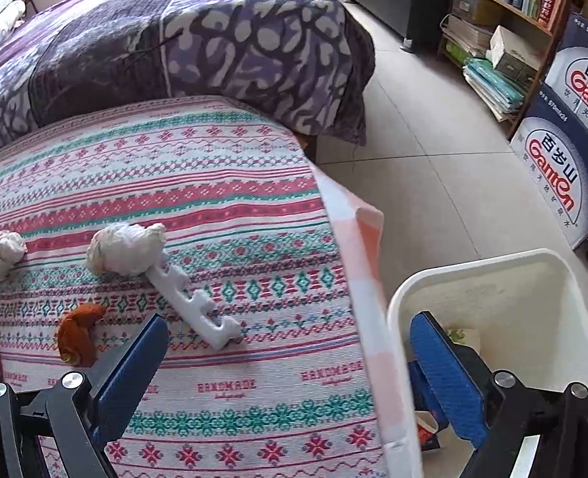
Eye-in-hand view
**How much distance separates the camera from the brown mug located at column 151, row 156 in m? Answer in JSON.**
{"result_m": null}

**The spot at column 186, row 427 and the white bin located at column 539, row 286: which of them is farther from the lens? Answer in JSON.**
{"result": "white bin located at column 539, row 286"}

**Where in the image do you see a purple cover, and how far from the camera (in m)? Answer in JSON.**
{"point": [192, 33], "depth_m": 0.342}

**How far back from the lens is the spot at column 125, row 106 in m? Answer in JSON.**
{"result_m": 0.352}

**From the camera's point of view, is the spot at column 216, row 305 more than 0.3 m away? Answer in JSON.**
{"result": false}

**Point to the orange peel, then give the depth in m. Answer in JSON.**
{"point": [80, 330], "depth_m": 0.181}

